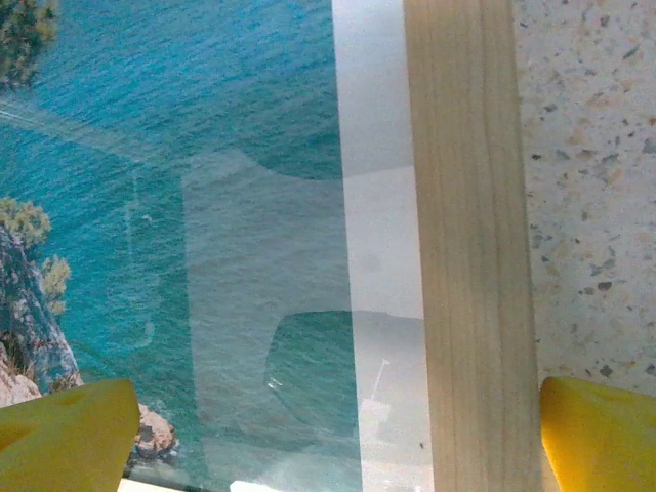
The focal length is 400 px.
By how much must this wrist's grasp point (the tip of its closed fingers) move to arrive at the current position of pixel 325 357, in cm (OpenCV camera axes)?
(-0.3, -0.3, 2.7)

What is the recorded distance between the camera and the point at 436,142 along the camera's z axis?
0.346ft

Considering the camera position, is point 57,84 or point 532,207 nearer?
point 532,207

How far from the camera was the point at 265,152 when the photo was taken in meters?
0.13

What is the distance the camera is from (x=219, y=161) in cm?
13.4

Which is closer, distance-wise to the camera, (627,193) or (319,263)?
(627,193)

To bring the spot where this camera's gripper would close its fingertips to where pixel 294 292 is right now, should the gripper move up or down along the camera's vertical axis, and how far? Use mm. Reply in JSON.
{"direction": "up", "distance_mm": 22}

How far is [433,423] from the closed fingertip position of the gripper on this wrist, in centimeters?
3.1

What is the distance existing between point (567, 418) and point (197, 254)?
11.5 centimetres

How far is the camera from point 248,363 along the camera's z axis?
130 mm

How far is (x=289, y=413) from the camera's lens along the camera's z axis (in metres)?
0.12

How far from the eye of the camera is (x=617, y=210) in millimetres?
94

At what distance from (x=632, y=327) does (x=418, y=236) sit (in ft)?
0.18

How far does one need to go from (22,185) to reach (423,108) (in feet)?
0.56

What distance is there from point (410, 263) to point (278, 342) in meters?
0.05

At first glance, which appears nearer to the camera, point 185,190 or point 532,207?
point 532,207

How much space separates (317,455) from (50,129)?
165 mm

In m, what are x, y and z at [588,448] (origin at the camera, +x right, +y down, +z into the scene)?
(0.050, 0.038, 0.076)

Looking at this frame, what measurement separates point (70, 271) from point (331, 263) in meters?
0.11

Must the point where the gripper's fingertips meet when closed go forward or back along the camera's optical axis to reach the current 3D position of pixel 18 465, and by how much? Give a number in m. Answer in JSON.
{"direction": "back", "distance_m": 0.032}

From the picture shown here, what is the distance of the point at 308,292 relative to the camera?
4.80 inches

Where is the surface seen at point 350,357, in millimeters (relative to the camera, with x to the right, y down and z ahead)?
(6, 31, 117)

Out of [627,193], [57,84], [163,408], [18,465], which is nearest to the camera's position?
[18,465]

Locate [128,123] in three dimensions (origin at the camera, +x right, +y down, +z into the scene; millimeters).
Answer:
(-75, -48, 149)

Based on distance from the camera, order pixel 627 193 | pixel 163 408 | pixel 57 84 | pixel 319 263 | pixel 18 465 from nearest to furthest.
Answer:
pixel 18 465, pixel 627 193, pixel 319 263, pixel 163 408, pixel 57 84

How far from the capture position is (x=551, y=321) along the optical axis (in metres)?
0.10

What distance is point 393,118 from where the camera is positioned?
0.11 metres
